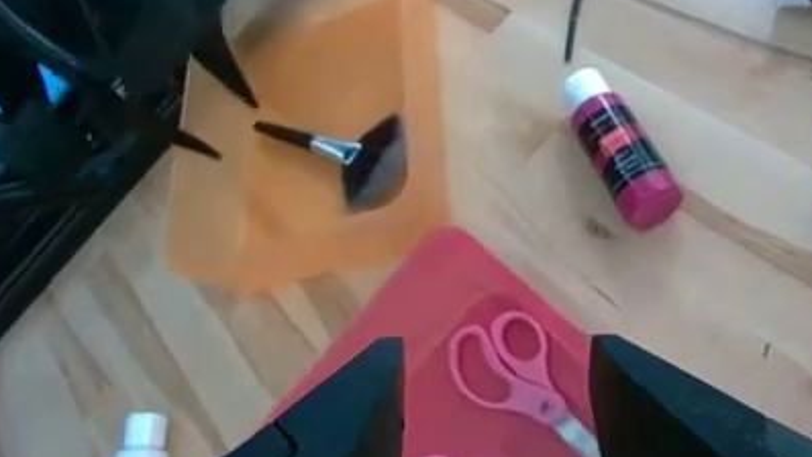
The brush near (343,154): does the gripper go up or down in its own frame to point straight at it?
down
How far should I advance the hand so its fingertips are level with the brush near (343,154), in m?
~0.384 m
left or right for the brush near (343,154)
left
